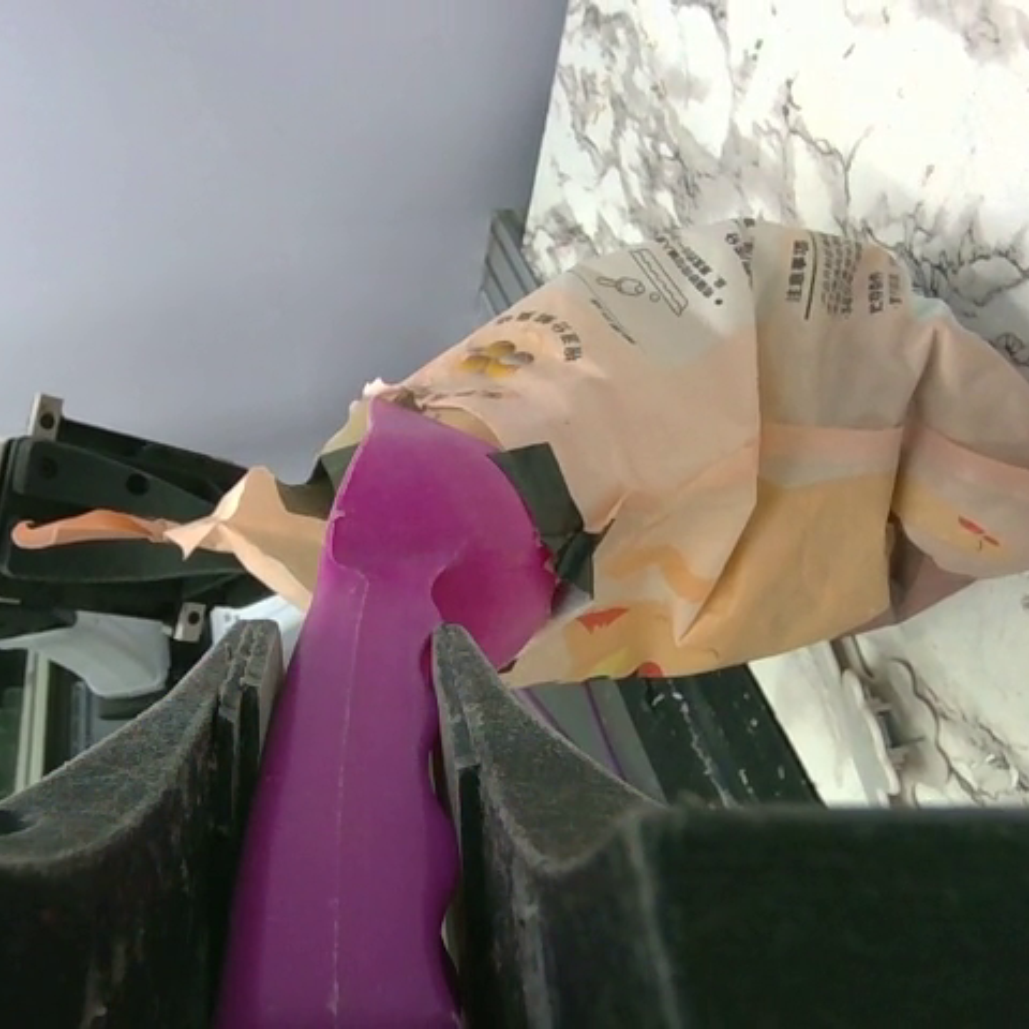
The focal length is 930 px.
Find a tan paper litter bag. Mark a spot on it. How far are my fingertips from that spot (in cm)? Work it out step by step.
Where the fingertips would meet: pixel (358, 638), depth ≈ 14.9 cm
Tan paper litter bag: pixel (774, 416), depth ≈ 26.0 cm
Forward = object depth - fingertip depth = 26.0 - 14.9 = 11.1 cm
Right of the fingertips ≈ 11.3 cm
Down from the fingertips ≈ -4.8 cm
Distance = √(forward² + right² + down²) = √(11.1² + 11.3² + (-4.8)²) = 16.6 cm
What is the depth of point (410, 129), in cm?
67.2
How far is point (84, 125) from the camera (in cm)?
62.7
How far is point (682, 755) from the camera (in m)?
0.510
